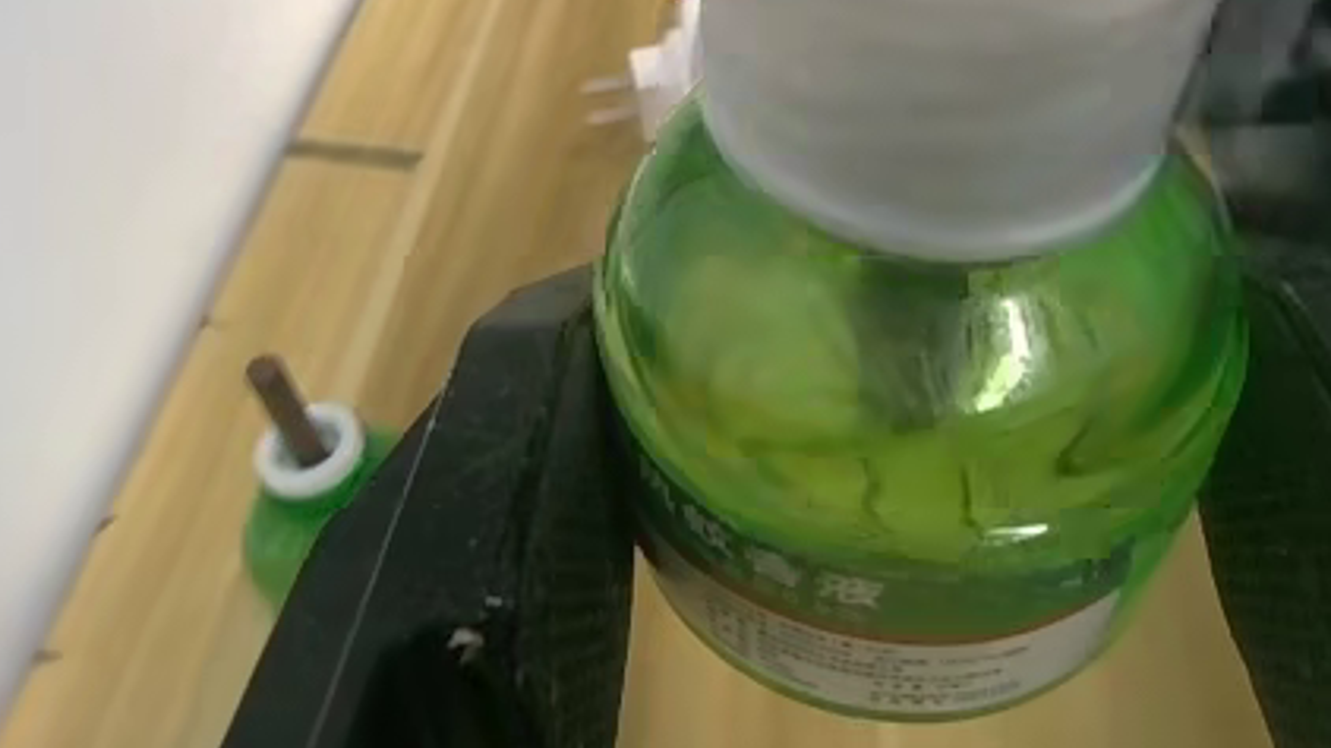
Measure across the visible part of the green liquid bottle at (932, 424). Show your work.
Actual span ≈ 3.6 cm
Edges: (610, 386), (1212, 458)
Apparent span = √((1212 − 610)² + (458 − 386)²) = 606 px
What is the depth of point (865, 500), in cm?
6.8
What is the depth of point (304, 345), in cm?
35.9
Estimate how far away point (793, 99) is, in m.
0.061
